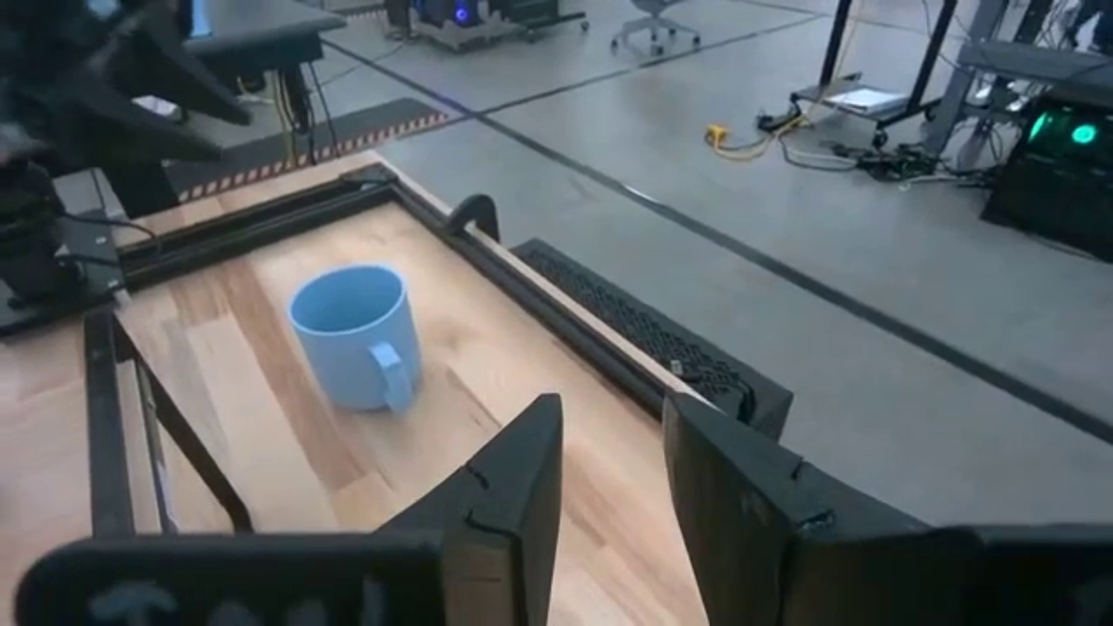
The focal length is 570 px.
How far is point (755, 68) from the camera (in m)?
3.72
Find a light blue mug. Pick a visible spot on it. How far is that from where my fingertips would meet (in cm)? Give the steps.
Where the fingertips would meet: at (613, 412), depth ≈ 10.9 cm
Light blue mug: at (350, 306), depth ≈ 45.5 cm
Ahead = object depth - fingertip depth = 45.5 - 10.9 = 34.6 cm
Right of the fingertips ≈ -17.9 cm
Down from the fingertips ≈ -2.6 cm
Straight-line distance = √(ahead² + right² + down²) = √(34.6² + (-17.9)² + (-2.6)²) = 39.0 cm
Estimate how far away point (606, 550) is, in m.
0.35
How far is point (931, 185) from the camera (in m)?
2.42
